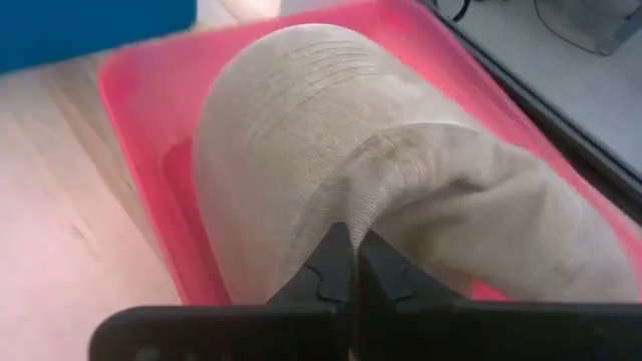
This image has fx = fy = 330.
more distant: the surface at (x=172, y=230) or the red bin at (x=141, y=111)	the red bin at (x=141, y=111)
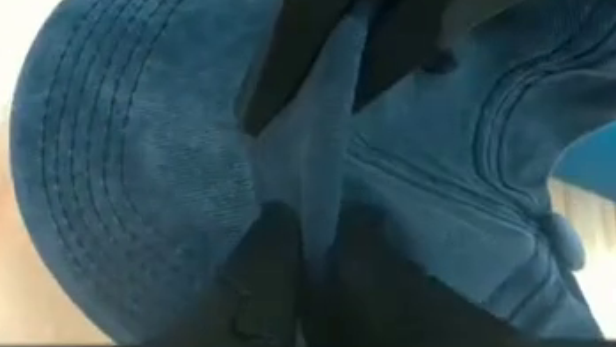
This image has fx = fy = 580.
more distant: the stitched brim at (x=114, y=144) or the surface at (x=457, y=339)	the stitched brim at (x=114, y=144)
